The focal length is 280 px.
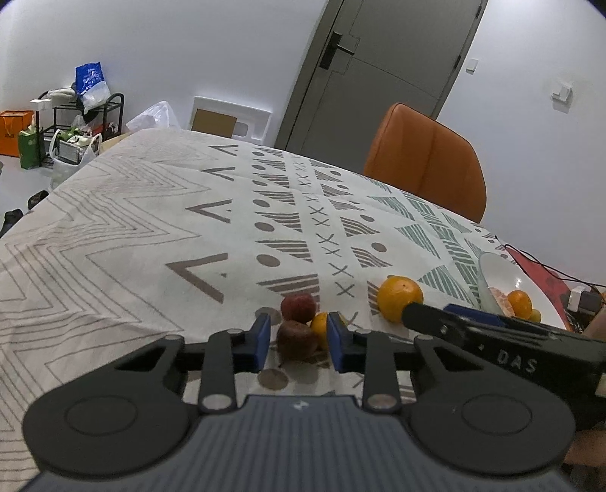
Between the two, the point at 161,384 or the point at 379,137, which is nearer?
the point at 161,384

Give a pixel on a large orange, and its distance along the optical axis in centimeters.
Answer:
(400, 298), 20.3 centimeters

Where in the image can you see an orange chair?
(428, 159)

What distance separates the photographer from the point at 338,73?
1313 mm

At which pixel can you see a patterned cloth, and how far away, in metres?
(152, 227), 0.201 metres

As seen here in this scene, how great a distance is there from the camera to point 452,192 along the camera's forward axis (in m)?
0.76

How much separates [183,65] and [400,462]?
5.597ft

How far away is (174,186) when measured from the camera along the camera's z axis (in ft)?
0.85

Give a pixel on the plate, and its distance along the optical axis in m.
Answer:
[500, 273], 0.323 m

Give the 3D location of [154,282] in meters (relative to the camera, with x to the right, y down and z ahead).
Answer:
(-0.094, 0.019, 0.163)

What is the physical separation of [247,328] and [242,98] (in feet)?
5.01

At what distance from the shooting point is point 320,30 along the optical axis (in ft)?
3.76

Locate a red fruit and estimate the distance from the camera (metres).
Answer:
(298, 307), 0.174 metres

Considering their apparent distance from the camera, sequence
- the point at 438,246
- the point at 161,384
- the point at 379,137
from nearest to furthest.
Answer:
the point at 161,384, the point at 438,246, the point at 379,137

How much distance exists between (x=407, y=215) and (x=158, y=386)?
0.40 metres

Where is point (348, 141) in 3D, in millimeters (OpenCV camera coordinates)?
(288, -665, 1570)

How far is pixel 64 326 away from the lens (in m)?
0.12

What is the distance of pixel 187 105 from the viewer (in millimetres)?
1347

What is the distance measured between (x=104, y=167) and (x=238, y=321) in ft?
0.77

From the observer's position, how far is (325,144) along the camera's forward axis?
1577 mm

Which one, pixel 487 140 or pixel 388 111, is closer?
pixel 388 111

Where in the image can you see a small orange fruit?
(320, 328)

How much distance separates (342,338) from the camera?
0.356 feet
